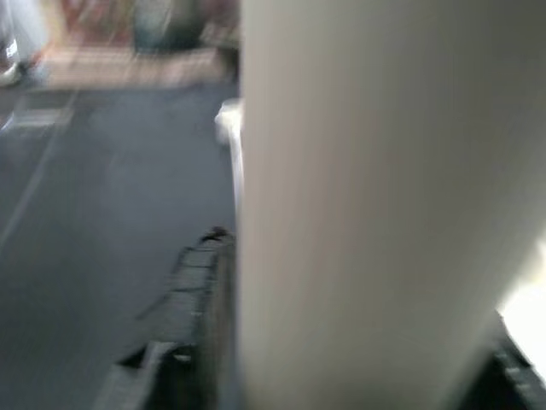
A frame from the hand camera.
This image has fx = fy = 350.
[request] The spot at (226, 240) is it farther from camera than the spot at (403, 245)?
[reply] Yes
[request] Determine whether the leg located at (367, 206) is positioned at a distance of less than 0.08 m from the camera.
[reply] Yes
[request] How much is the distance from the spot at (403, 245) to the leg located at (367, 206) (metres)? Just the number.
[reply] 0.008
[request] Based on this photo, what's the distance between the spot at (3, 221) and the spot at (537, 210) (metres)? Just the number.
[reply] 0.430
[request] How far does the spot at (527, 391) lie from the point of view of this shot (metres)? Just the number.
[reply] 0.057
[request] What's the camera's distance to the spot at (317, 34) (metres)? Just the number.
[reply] 0.035
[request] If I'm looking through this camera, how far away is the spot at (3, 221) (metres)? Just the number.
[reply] 0.346
